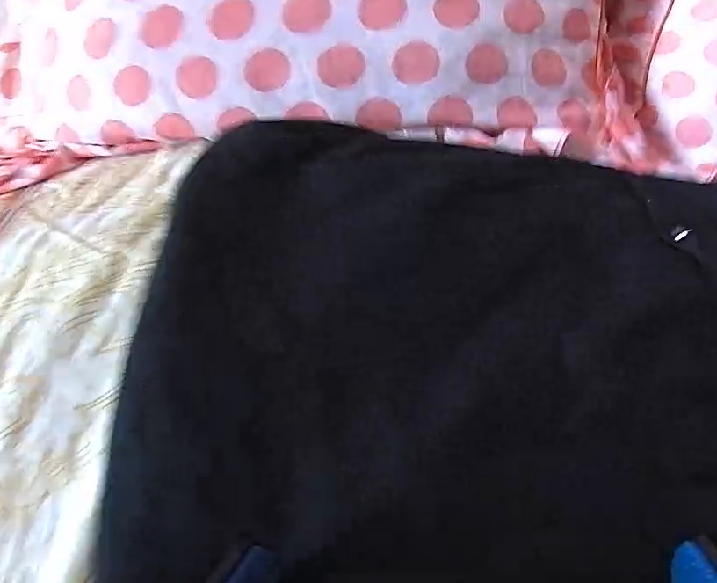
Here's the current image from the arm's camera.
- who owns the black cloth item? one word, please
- unknown
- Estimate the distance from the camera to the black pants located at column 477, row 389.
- Maybe 15.4 centimeters.
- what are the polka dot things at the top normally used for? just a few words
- resting your head on
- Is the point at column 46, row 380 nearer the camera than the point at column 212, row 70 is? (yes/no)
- Yes.
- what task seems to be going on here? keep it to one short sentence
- it looks like a dark piece of clothing is being laid out or folded on a bed.
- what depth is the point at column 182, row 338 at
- 16.4 centimeters.
